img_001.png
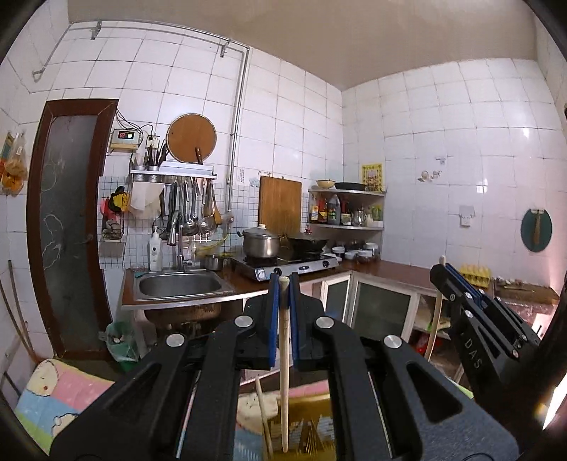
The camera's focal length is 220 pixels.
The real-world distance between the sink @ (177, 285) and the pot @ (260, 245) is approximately 0.6 m.
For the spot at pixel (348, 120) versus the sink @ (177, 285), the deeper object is the spot at pixel (348, 120).
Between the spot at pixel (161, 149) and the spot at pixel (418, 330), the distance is 2.1 m.
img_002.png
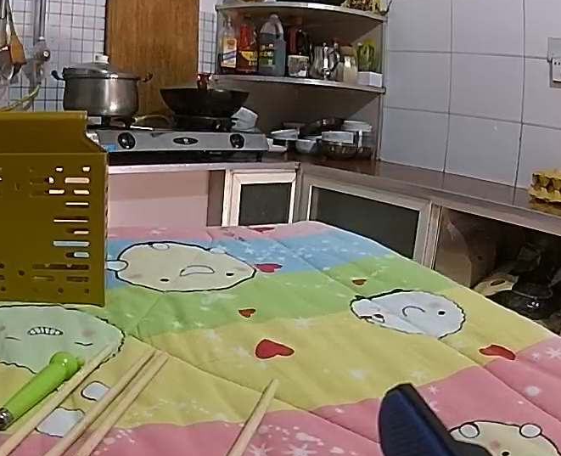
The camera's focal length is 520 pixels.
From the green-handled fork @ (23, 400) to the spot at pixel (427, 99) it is 2.1 m.
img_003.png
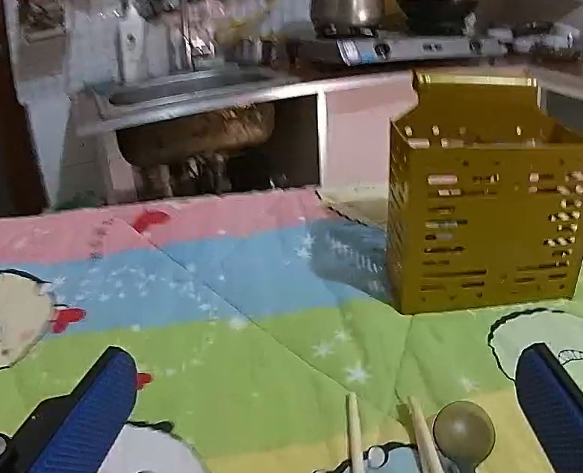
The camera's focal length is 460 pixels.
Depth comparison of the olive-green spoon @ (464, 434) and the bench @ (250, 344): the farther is the bench.
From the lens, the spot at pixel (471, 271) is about 0.3 m away.
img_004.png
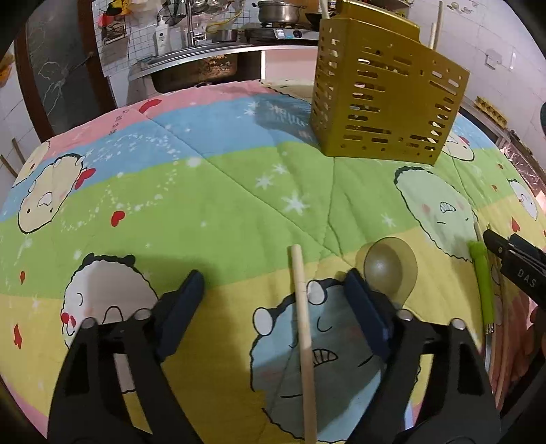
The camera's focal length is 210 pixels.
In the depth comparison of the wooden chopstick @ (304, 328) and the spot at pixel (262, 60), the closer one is the wooden chopstick @ (304, 328).
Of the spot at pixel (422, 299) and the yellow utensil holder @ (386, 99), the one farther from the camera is the yellow utensil holder @ (386, 99).
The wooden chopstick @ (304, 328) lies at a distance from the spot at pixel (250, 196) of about 0.1 m.
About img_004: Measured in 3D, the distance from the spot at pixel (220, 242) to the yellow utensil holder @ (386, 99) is 0.2 m.
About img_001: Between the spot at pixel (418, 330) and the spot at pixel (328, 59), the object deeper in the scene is the spot at pixel (328, 59).
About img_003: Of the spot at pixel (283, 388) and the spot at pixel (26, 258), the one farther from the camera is the spot at pixel (26, 258).
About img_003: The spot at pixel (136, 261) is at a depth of 0.4 m.
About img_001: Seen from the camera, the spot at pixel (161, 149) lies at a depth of 1.2 m.
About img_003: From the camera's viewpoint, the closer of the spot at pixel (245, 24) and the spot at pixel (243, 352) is the spot at pixel (243, 352).
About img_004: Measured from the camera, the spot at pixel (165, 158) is 0.2 m away.
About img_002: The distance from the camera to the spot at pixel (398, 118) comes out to 2.2 m.
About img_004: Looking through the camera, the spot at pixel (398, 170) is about 0.2 m away.
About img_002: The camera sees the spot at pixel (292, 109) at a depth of 2.5 m.
